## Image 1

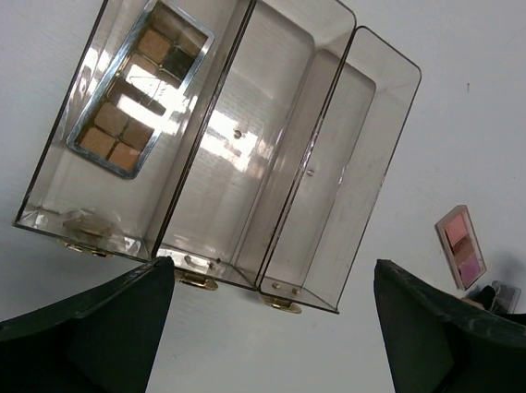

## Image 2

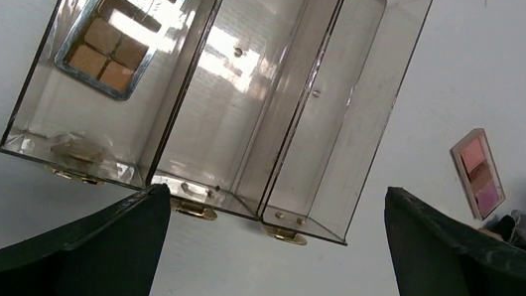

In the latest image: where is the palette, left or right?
Right.
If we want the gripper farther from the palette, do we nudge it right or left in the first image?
Left.
